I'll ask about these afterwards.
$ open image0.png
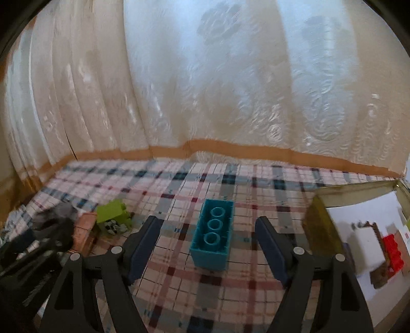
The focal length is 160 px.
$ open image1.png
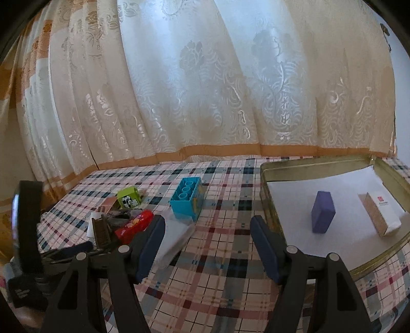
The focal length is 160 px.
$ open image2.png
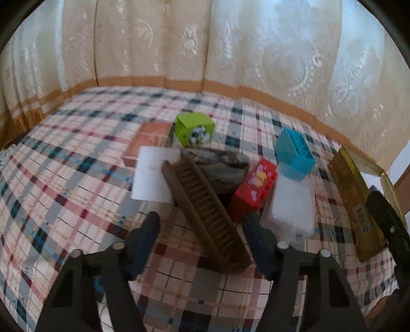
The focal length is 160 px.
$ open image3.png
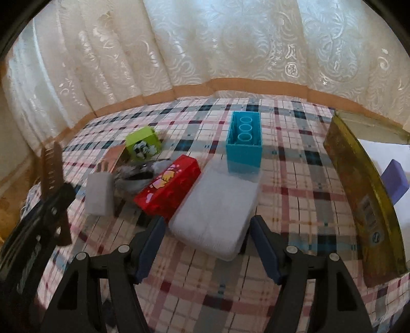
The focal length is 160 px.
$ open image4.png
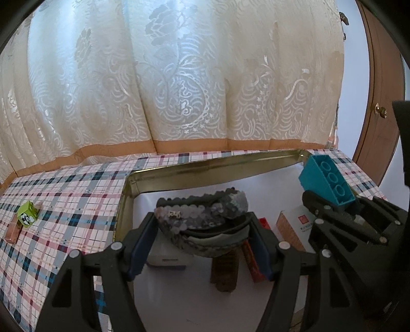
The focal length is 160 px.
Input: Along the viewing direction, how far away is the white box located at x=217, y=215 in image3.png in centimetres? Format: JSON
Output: {"value_cm": 10.8}
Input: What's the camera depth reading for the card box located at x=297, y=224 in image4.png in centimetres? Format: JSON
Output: {"value_cm": 13.5}
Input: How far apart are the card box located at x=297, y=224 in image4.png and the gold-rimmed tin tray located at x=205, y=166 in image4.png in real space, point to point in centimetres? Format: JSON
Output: {"value_cm": 13.6}
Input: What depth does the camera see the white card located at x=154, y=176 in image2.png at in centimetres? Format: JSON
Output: {"value_cm": 12.2}
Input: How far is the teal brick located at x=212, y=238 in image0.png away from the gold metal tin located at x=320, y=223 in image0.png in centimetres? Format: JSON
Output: {"value_cm": 11.4}
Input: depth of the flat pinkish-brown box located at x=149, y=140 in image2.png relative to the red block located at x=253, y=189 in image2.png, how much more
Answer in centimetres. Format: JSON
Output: {"value_cm": 4.4}
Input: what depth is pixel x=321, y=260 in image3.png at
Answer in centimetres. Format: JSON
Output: {"value_cm": 6.0}
